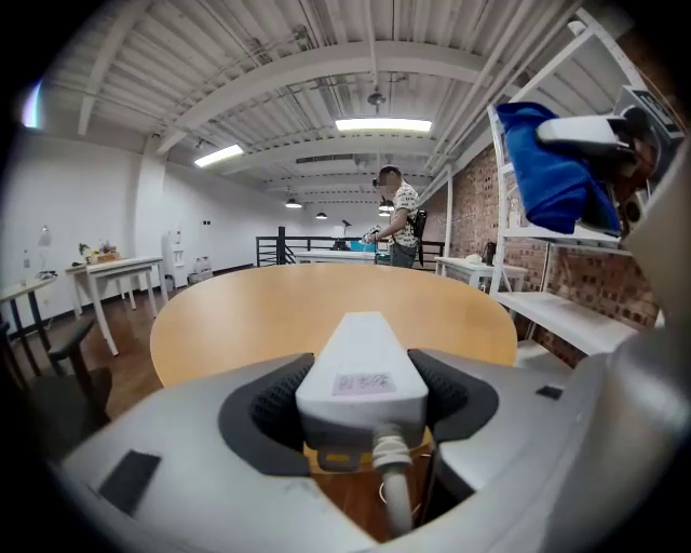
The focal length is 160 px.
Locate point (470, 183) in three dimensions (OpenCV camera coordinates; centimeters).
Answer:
(185.6, -147.0, 211.2)

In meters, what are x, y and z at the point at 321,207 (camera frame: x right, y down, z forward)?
(-0.992, -1.925, 4.504)

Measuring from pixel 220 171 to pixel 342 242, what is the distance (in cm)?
342.4

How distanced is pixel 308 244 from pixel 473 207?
2.884 meters

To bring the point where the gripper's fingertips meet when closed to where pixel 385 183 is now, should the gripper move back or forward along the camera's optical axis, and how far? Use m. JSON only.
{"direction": "forward", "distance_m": 1.332}

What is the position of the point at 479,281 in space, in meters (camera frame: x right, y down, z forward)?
(1.059, 0.065, 1.190)

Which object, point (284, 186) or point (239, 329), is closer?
point (239, 329)

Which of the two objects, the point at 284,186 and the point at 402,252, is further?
the point at 284,186

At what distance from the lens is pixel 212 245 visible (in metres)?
2.877

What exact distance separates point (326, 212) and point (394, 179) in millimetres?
3428

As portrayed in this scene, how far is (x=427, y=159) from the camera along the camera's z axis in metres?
2.769

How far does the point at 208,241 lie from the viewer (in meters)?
2.781

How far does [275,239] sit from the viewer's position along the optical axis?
315.9 cm

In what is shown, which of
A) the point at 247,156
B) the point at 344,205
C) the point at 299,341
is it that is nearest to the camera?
the point at 299,341

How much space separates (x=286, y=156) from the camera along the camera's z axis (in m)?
2.598

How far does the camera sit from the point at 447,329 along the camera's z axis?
10.23 inches

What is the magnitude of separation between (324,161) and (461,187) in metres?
2.624

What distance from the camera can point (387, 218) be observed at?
13.788 feet

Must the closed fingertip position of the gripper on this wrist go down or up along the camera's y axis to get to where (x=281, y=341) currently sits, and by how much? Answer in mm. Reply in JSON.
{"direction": "down", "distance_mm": 52}

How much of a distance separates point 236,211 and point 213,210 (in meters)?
0.636

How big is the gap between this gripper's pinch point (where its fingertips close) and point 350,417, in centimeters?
5.6

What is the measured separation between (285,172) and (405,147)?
288.9 cm

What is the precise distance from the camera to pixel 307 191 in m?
4.350

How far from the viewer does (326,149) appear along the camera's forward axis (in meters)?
2.498

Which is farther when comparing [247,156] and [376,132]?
[247,156]

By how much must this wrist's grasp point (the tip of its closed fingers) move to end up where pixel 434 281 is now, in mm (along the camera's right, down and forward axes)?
(313, -23, 513)

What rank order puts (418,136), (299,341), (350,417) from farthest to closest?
(418,136)
(299,341)
(350,417)
